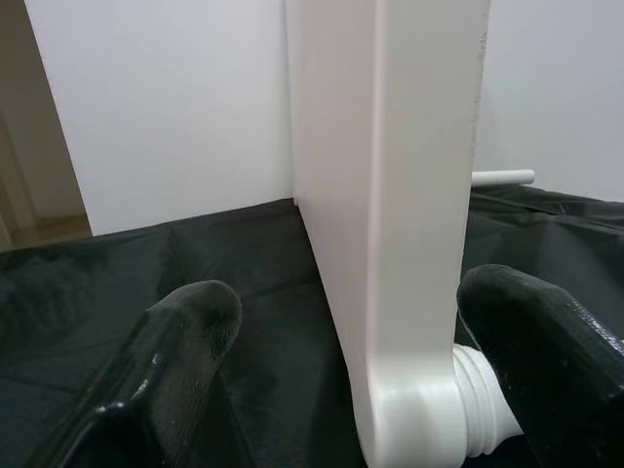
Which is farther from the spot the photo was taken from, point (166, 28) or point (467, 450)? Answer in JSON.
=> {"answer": "point (166, 28)"}
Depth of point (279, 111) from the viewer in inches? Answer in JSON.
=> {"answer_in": 22.8}
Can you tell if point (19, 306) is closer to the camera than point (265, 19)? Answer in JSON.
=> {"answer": true}
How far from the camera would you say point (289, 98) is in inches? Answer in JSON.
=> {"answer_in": 22.5}
